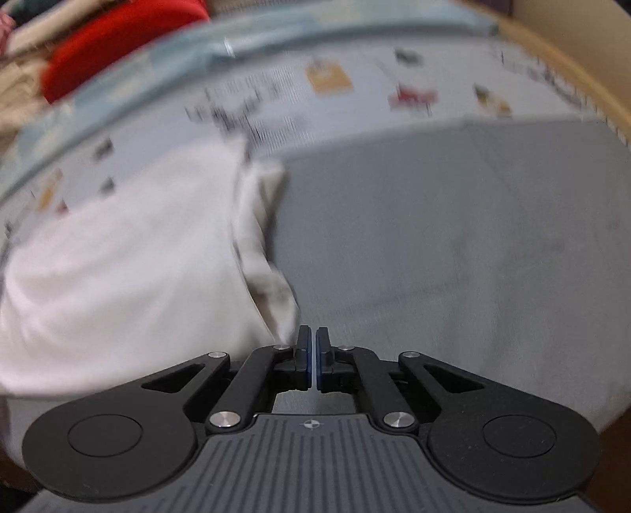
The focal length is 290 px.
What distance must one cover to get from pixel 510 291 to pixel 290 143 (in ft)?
0.948

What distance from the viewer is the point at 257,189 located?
0.297m

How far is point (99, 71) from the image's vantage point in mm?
565

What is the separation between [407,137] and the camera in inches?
12.38

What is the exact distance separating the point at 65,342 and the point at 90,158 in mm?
421

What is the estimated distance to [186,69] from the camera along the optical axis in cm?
53.1

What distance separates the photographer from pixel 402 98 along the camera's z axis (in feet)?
1.180

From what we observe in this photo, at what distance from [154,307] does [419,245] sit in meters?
0.249

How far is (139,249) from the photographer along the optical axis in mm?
292

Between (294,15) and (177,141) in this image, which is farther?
(294,15)

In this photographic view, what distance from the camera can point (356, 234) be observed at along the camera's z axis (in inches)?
10.14

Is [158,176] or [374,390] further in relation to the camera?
[158,176]

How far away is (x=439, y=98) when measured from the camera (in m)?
0.352

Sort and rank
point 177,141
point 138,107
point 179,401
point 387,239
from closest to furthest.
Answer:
point 179,401
point 387,239
point 177,141
point 138,107

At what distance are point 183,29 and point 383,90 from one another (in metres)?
0.641

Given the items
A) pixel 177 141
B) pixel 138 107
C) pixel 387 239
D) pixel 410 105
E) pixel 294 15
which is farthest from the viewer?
pixel 294 15

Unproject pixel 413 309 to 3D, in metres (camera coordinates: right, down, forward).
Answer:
(0.078, 0.035, 0.216)

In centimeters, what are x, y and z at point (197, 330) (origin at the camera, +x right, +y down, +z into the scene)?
(-9.7, 5.5, 23.1)

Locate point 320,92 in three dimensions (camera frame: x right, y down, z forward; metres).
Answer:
(0.013, -0.261, 0.395)

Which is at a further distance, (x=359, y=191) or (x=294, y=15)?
(x=294, y=15)

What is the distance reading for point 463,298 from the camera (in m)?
0.211

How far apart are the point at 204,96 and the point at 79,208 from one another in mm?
302

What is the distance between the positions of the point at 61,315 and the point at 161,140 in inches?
12.35
